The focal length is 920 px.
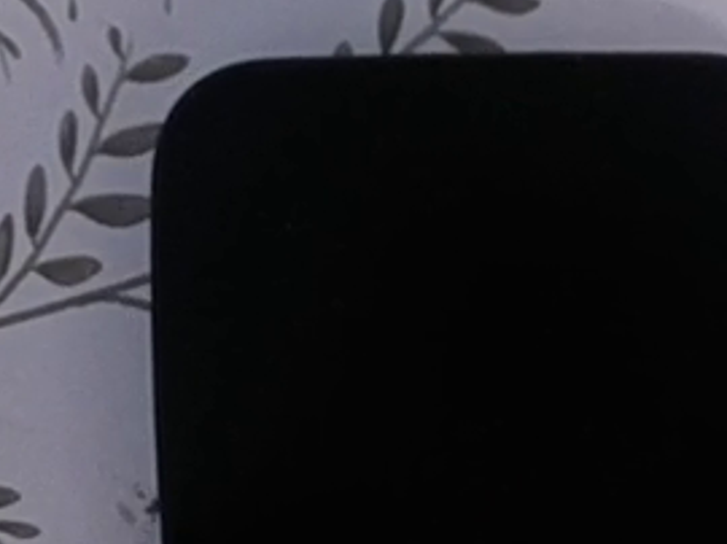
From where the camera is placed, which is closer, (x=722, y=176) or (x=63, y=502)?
(x=722, y=176)

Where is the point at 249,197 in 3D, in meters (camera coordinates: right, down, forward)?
(-0.012, -0.008, 0.095)

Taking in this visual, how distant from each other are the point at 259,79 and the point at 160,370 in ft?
0.107

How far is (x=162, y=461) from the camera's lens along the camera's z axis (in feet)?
0.322

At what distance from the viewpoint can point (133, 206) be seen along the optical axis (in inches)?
4.13

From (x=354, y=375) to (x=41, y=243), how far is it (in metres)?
0.042

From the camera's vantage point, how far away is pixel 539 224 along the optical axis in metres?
0.090

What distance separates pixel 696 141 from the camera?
8.8cm

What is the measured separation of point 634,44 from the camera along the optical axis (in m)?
0.095

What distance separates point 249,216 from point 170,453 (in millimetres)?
27

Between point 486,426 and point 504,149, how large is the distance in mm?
28

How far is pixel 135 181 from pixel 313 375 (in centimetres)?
3.2

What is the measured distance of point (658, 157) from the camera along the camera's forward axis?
0.088 meters

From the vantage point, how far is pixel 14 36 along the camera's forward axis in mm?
107

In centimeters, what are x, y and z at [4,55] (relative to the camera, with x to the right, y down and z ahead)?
(-4.6, -2.6, 10.7)

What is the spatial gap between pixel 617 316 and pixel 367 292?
0.025 meters

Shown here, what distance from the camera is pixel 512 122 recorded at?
9.0 cm

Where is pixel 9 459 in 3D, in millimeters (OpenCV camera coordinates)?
(-45, 24, 109)

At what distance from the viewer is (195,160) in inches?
3.76
